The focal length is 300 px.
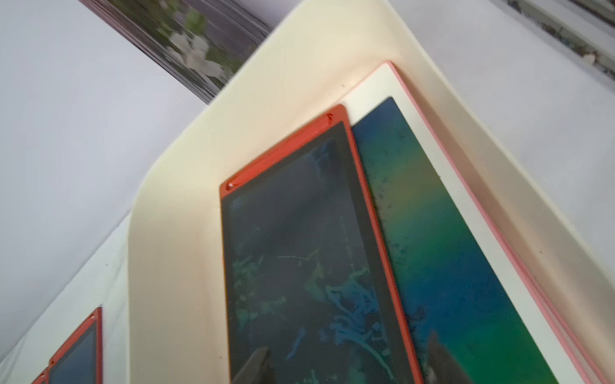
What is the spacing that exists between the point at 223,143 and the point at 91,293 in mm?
363

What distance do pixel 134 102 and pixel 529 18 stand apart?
16.12 inches

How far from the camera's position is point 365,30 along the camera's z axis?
0.206m

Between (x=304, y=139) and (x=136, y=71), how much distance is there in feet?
0.773

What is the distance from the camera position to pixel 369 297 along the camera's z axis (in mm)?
175

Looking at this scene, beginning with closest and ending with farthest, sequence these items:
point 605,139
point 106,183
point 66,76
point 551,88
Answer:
point 605,139, point 551,88, point 66,76, point 106,183

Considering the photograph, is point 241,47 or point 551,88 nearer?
point 551,88

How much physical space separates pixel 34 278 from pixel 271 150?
531 mm

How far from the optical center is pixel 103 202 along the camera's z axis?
48.0 cm

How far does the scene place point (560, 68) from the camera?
15.8 cm

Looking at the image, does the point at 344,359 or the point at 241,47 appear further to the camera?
the point at 241,47

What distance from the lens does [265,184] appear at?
259 millimetres

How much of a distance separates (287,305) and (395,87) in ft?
0.536

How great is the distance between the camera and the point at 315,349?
0.618 feet

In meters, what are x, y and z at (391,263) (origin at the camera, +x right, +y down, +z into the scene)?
(0.052, 0.040, 0.175)

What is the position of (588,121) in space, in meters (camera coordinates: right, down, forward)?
(0.153, -0.036, 0.143)

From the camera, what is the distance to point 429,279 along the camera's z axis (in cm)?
15.9

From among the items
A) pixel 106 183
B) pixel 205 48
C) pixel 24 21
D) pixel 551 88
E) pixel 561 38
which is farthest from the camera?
pixel 106 183

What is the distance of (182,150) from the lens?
0.869 ft

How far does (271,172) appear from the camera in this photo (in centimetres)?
25.9

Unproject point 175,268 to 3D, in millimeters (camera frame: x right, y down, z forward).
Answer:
(-110, 61, 270)

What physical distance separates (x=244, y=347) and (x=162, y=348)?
5.8 cm

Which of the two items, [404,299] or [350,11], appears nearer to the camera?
[404,299]
